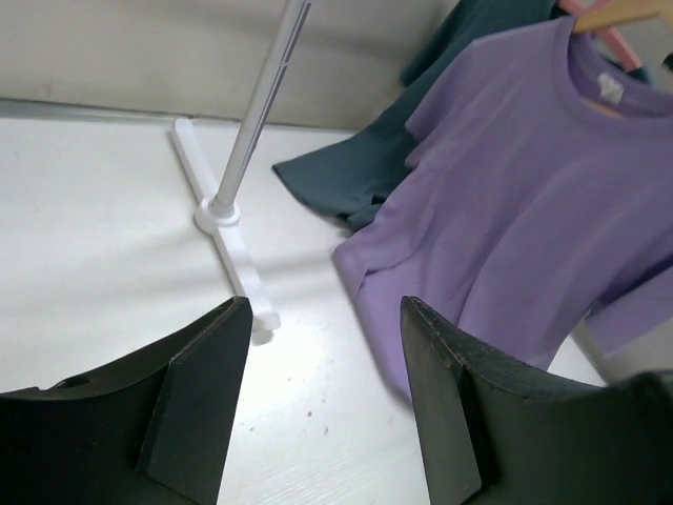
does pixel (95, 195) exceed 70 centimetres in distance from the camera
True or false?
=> False
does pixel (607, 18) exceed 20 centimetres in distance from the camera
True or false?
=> True
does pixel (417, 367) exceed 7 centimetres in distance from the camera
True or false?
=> True
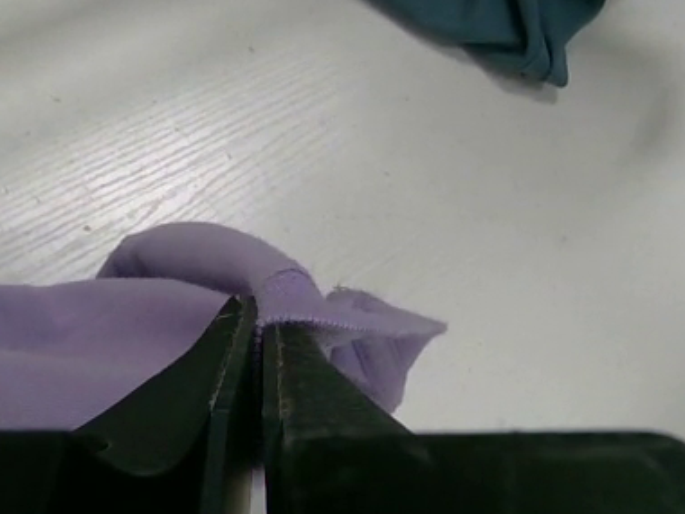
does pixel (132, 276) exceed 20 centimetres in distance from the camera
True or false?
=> True
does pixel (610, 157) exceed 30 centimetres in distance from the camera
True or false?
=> True
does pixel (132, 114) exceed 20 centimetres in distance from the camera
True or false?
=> True
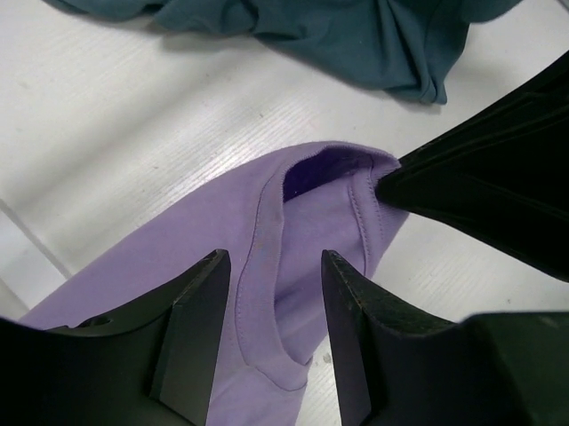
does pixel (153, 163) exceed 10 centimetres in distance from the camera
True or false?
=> True
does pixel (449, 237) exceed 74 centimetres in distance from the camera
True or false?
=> False
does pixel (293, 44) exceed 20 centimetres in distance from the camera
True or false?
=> True
